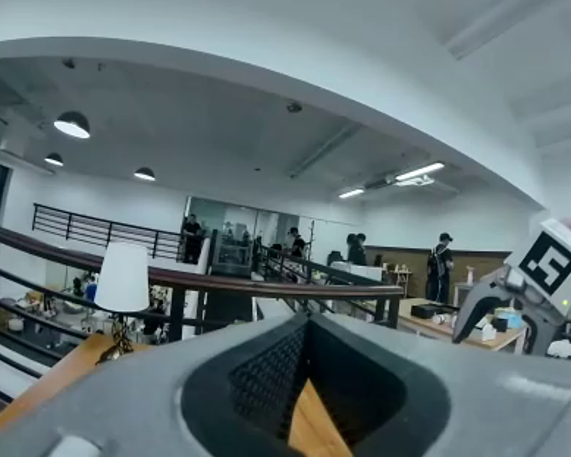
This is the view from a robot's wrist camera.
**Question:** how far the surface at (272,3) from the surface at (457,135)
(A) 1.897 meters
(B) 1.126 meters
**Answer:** (A)

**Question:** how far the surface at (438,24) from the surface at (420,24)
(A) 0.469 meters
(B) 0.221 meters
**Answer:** (B)

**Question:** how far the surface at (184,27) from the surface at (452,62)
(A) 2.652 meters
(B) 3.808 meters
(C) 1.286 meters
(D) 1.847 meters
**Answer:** (A)

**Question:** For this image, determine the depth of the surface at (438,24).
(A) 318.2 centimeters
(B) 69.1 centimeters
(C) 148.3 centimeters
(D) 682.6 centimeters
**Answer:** (C)

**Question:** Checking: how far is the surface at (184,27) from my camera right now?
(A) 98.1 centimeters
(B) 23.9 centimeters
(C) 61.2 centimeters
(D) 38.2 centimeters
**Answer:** (A)

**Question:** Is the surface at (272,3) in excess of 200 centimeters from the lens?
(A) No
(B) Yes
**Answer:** (A)

